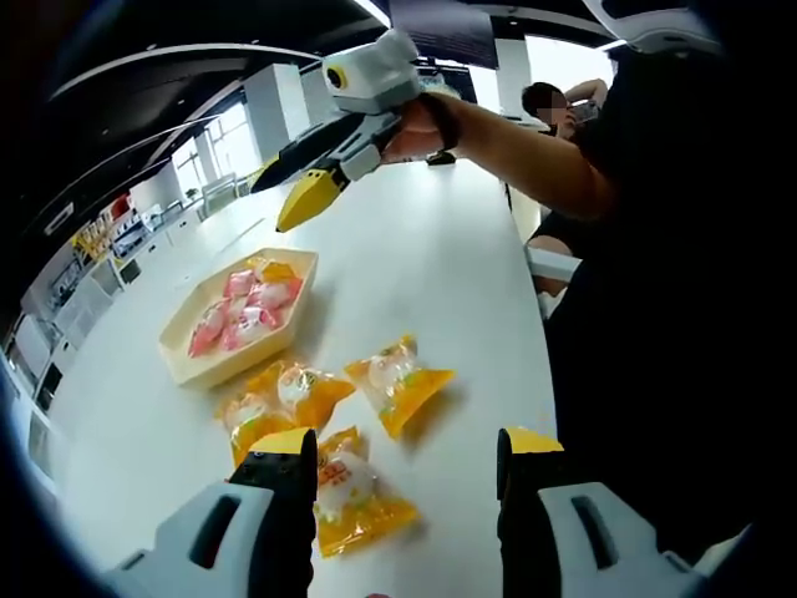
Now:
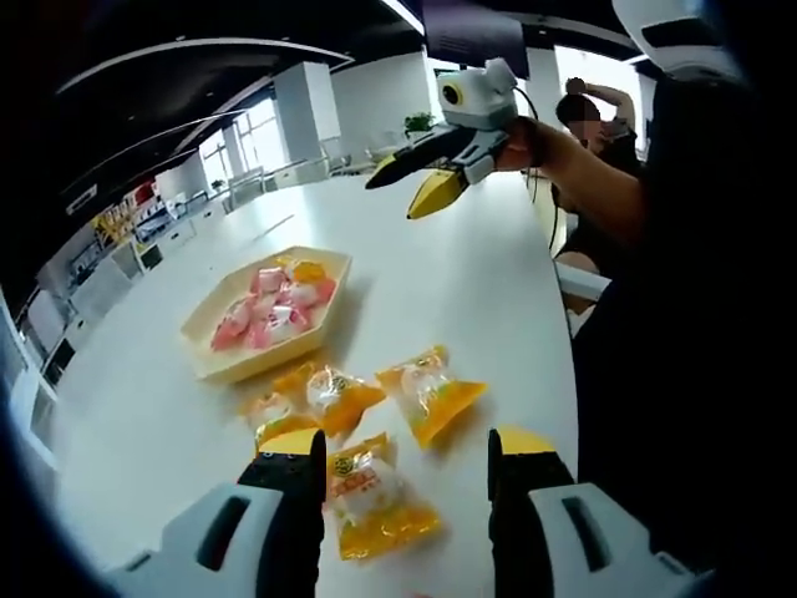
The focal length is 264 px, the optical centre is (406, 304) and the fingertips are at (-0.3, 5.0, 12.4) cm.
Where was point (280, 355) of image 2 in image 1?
[251, 356]
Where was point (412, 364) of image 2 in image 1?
[379, 355]
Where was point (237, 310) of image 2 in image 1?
[210, 315]
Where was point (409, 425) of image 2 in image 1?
[378, 416]
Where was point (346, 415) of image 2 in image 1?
[317, 410]
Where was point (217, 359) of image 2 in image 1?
[194, 365]
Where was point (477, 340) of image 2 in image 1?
[445, 328]
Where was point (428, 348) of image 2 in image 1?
[396, 339]
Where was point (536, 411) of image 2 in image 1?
[508, 395]
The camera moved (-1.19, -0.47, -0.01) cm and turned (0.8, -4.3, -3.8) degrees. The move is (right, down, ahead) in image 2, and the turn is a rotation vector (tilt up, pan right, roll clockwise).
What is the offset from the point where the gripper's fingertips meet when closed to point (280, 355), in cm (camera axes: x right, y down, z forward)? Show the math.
Same point in image 1: (251, 356)
Lens distortion: too large to triangulate
Depth by eye ≈ 18.6 cm
Right of the camera ≈ -9.8 cm
Down from the camera ≈ 4.0 cm
From the fingertips = (right, down, depth) - fingertips = (-9.8, 4.0, 18.6) - (-0.3, 5.0, 12.4) = (-9.5, -1.0, 6.2) cm
Would closing now pinch that exact spot? no
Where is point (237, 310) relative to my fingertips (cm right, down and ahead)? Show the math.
Same point in image 1: (210, 315)
Lens distortion: too large to triangulate
Depth by eye ≈ 23.6 cm
Right of the camera ≈ -17.8 cm
Down from the camera ≈ 0.7 cm
From the fingertips = (right, down, depth) - fingertips = (-17.8, 0.7, 23.6) - (-0.3, 5.0, 12.4) = (-17.5, -4.3, 11.2) cm
Would closing now pinch that exact spot? no
